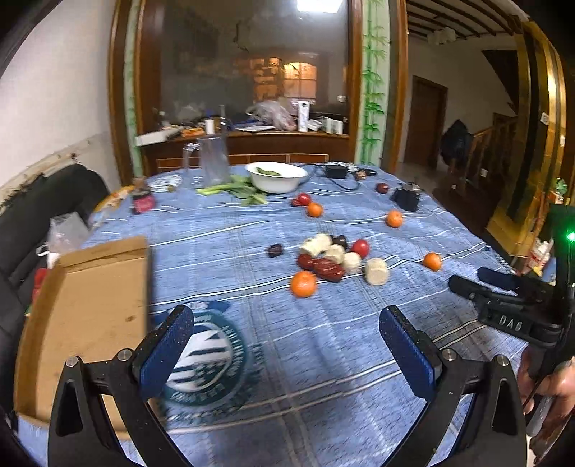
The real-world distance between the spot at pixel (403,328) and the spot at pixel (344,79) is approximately 1.28 meters.
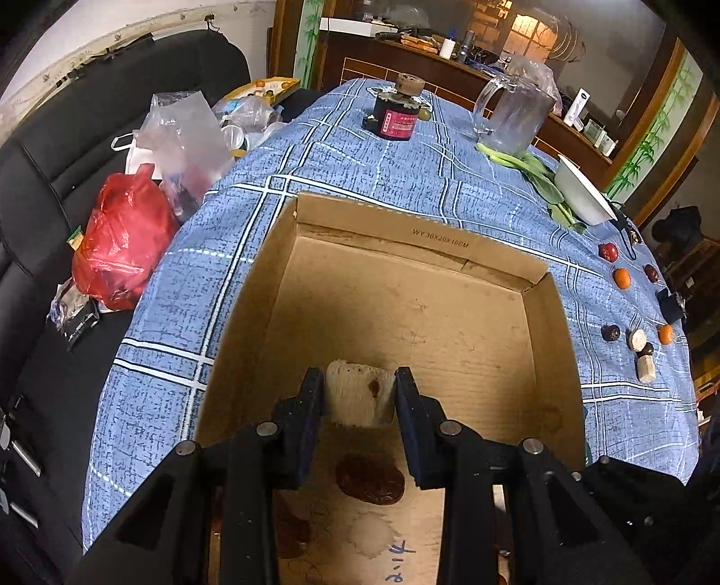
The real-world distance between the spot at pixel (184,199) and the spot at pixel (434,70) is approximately 0.85 meters.
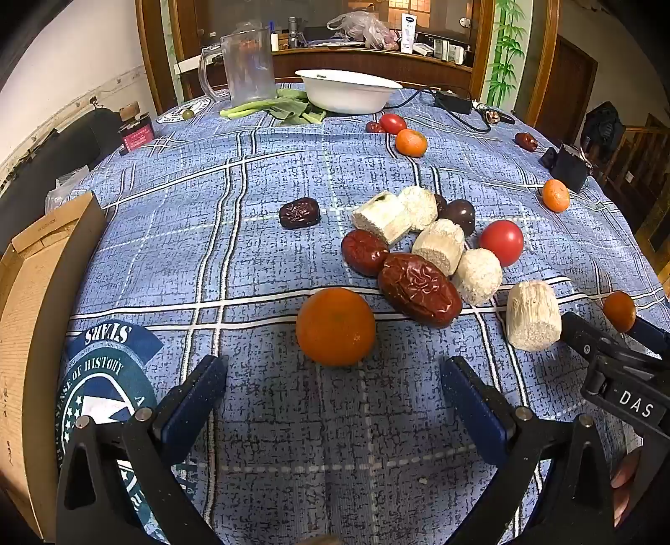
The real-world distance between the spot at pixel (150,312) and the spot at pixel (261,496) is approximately 0.12 meters.
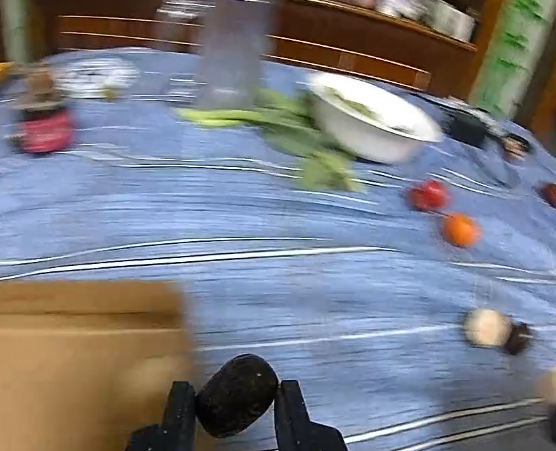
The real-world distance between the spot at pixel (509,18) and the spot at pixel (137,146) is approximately 1.09 meters.
